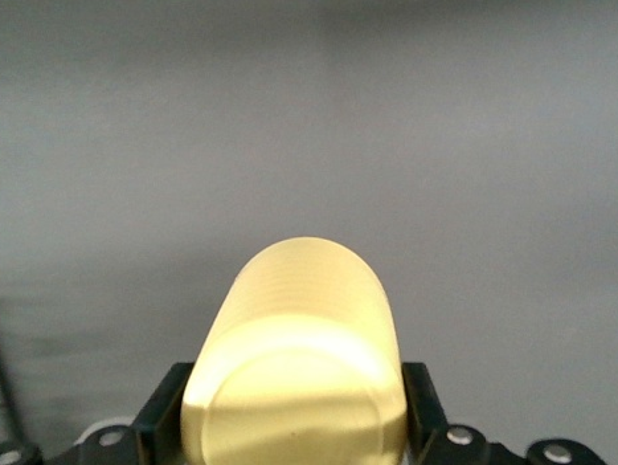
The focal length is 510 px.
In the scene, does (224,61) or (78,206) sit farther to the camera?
(78,206)

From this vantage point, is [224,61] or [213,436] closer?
[213,436]

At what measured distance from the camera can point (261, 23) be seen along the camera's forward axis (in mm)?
445

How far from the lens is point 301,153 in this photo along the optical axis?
46.9 cm

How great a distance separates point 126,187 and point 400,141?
260 mm

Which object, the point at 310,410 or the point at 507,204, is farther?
the point at 507,204

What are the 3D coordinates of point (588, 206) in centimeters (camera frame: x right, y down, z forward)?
(25.9, -2.5, 46.5)

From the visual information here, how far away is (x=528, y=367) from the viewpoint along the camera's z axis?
1.655ft

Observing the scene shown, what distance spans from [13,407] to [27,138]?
0.283 meters

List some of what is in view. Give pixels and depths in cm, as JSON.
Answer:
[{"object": "yellow cup", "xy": [295, 404], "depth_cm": 13.1}]

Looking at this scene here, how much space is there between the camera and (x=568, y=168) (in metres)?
0.459

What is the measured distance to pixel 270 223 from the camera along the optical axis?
1.593ft

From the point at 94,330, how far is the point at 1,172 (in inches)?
6.94

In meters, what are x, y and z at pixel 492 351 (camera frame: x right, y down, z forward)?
(0.181, 0.117, 0.503)

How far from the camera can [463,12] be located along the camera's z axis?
43.3 centimetres

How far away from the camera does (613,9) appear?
426 millimetres

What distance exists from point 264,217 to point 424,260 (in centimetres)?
15.7

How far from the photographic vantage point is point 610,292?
0.483m
